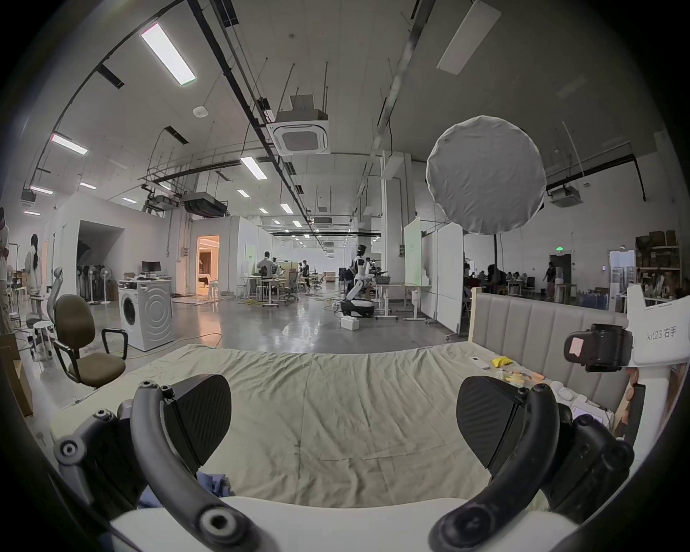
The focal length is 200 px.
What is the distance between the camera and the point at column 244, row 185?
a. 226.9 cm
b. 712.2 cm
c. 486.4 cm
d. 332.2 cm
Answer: b
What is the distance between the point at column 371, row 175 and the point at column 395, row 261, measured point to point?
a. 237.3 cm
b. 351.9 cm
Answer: b
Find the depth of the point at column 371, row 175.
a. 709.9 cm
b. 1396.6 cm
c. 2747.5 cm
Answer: a
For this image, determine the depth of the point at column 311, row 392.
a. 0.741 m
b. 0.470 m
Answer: a
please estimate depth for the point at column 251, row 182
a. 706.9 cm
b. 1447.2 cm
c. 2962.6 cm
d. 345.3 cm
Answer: a
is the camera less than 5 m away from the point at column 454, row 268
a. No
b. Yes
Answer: b
